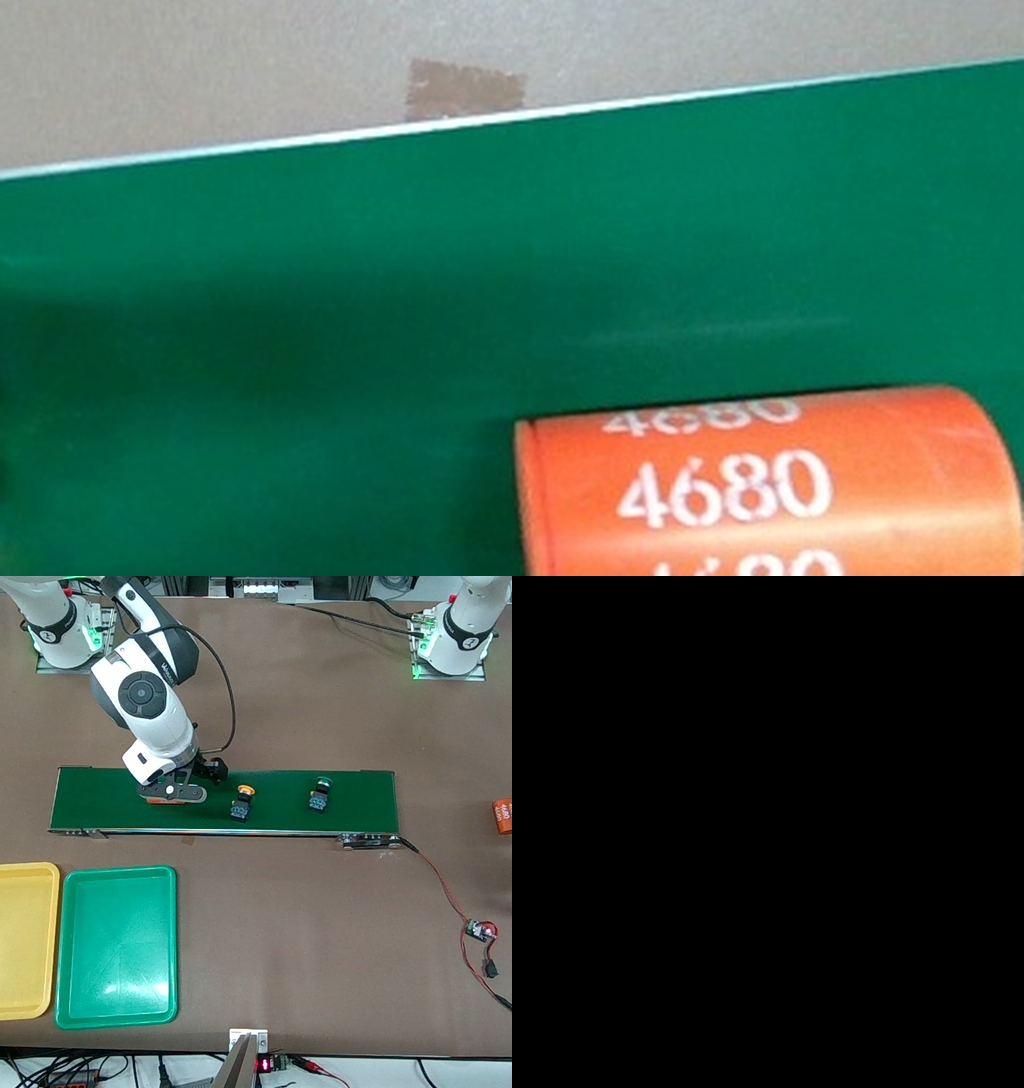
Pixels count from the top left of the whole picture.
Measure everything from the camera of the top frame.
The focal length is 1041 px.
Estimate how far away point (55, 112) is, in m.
0.273
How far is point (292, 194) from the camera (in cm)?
20.2
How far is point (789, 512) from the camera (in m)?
0.177
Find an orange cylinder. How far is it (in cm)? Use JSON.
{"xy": [765, 524], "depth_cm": 17.6}
